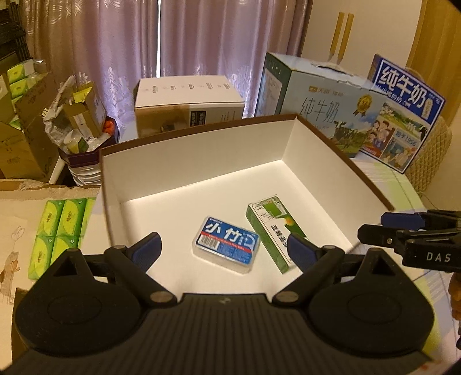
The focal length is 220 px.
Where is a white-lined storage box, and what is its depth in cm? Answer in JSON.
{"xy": [162, 183], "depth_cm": 34.6}
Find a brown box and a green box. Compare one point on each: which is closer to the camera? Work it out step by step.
Brown box: at (87, 116), depth: about 69.5 cm
Green box: at (269, 218), depth: about 31.4 cm
Compare the depths: 31.4 < 69.5
Closer to the camera: green box
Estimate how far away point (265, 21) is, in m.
0.968
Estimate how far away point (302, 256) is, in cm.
11.6
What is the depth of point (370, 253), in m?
0.079
